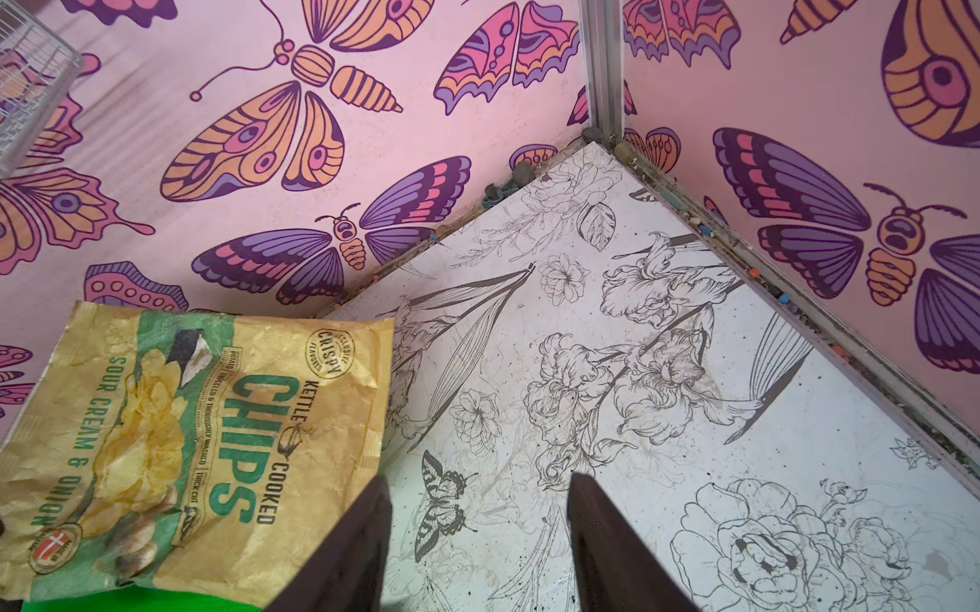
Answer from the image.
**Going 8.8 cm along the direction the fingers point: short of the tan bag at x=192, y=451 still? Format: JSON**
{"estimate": true}

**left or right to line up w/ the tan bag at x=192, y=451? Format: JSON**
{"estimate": "left"}

